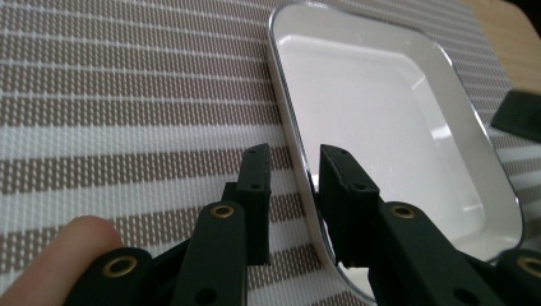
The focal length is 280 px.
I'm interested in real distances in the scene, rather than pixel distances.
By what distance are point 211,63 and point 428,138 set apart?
5.71 inches

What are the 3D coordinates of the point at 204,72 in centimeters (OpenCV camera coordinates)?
(-3.1, -3.8, 13.1)

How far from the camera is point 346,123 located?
0.521 ft

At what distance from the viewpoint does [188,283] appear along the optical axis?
49mm

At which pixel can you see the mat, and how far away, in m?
(128, 96), 0.112 m

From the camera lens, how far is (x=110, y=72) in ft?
0.367

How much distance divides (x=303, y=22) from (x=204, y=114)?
0.087m

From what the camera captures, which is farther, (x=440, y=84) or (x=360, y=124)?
(x=440, y=84)

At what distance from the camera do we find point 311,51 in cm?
16.8

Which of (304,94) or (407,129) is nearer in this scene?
(304,94)

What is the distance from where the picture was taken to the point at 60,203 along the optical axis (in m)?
0.090

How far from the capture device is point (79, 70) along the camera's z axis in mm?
107

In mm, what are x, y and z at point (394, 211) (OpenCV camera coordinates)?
(31, 14, 69)

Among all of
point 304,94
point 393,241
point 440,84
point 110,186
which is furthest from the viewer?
point 440,84

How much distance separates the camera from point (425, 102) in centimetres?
19.4

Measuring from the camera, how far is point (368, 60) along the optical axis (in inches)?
7.38

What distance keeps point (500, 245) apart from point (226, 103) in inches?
7.04

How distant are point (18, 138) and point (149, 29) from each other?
6.9cm
